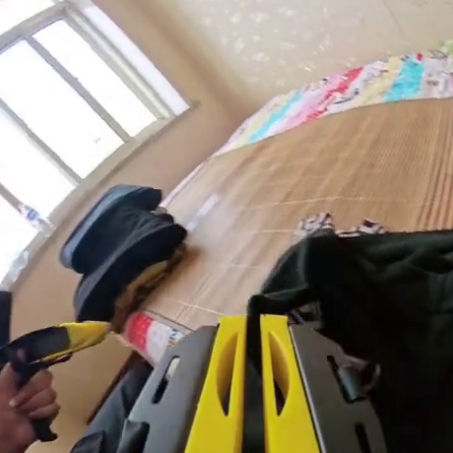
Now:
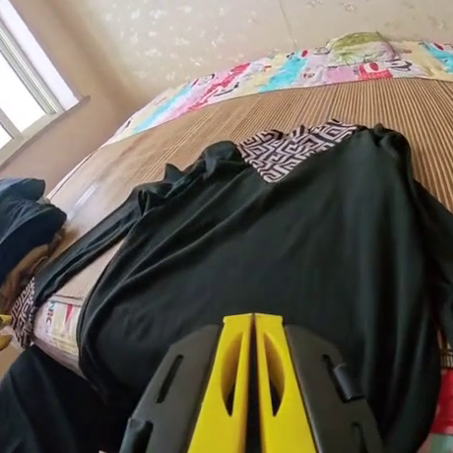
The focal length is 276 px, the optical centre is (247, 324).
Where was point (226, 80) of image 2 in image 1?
[341, 85]
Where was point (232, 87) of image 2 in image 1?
[352, 94]
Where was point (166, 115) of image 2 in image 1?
[283, 124]
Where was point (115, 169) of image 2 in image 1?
[237, 182]
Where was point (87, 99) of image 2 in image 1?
[197, 105]
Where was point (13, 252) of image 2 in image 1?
[131, 266]
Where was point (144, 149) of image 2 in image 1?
[266, 161]
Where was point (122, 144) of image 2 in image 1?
[239, 153]
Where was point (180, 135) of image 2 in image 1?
[306, 148]
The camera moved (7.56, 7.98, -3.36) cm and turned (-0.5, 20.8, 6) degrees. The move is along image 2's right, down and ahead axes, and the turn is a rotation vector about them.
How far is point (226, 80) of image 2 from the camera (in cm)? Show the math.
Same point in image 1: (341, 85)
Lens distortion: too large to triangulate
Estimated depth ≈ 119.6 cm
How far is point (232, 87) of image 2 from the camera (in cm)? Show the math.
Same point in image 1: (352, 94)
Lens distortion: too large to triangulate
Estimated depth ≈ 104.1 cm
